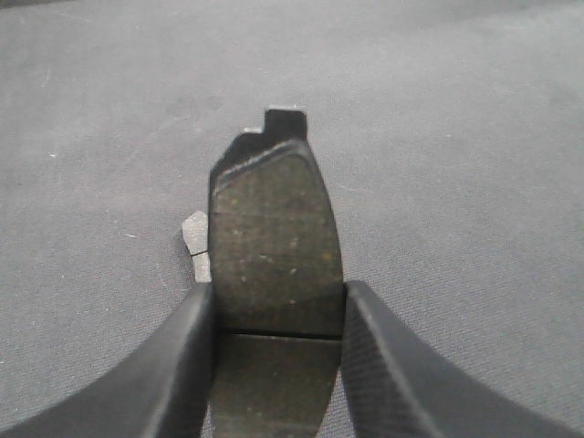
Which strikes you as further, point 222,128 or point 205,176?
point 222,128

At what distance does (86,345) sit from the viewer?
1.122ft

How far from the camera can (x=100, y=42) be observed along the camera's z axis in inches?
26.46

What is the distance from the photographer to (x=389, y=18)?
27.57 inches

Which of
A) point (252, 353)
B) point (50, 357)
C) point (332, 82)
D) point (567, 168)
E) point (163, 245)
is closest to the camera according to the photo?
point (252, 353)

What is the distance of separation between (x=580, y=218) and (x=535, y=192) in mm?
44

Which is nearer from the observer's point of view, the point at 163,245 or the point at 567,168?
the point at 163,245

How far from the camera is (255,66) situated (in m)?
0.612

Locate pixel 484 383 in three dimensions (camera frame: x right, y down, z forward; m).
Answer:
(0.142, 0.127, 0.314)

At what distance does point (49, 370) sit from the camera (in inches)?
13.03

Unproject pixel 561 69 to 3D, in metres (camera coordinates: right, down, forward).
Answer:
(0.360, -0.166, 0.579)

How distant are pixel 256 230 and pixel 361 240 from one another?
294mm

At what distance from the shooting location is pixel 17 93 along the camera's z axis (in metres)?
0.583

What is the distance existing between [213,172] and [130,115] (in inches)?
18.21

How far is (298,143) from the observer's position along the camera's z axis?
0.112m

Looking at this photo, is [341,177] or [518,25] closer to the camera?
[341,177]

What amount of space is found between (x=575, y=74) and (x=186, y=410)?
656 millimetres

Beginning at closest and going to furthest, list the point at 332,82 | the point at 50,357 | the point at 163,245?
1. the point at 50,357
2. the point at 163,245
3. the point at 332,82

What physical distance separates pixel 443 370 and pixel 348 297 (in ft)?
0.125

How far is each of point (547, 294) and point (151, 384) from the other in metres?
0.368

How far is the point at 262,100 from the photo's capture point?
1.817 ft

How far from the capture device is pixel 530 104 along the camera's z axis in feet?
1.738

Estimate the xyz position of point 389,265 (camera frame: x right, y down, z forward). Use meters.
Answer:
(0.092, 0.055, 0.380)
